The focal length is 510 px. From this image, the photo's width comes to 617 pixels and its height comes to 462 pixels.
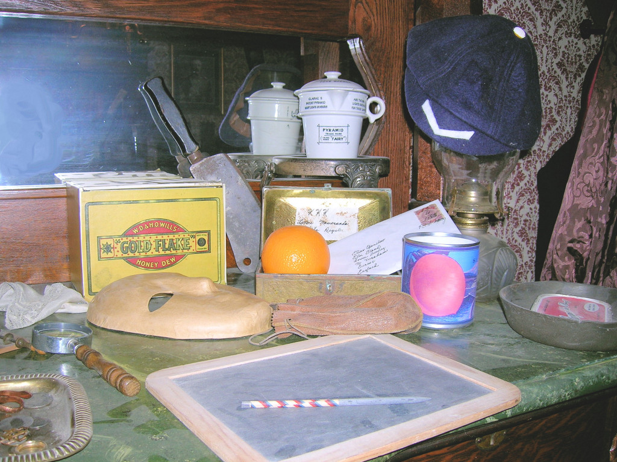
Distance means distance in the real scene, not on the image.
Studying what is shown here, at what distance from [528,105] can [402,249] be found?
328mm

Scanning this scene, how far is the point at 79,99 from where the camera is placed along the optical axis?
0.92 m

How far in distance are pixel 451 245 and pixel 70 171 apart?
0.68 meters

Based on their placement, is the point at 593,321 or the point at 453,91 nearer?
the point at 593,321

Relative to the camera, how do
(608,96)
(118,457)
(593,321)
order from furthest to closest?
(608,96)
(593,321)
(118,457)

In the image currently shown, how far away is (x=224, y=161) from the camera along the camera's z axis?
0.94 m

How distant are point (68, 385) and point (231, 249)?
541mm

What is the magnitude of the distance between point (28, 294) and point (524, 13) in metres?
1.25

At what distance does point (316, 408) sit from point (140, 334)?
0.31 m

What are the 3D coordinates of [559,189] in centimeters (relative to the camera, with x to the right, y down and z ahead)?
(68, -11, 136)

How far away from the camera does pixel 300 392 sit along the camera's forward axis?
1.65 ft

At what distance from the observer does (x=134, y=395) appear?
511mm

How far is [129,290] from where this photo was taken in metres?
0.70

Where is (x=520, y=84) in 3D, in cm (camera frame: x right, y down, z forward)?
(35, -24, 84)

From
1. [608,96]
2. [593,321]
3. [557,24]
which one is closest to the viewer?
[593,321]

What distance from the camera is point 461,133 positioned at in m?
0.87

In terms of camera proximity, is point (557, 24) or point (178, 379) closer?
point (178, 379)

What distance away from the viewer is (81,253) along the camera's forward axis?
768mm

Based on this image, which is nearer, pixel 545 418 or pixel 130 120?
pixel 545 418

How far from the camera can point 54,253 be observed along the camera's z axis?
0.90 m

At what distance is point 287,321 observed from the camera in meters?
0.67

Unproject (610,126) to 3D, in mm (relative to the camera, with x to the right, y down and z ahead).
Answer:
(601, -208, 1008)

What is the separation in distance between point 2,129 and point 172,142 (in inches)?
11.3
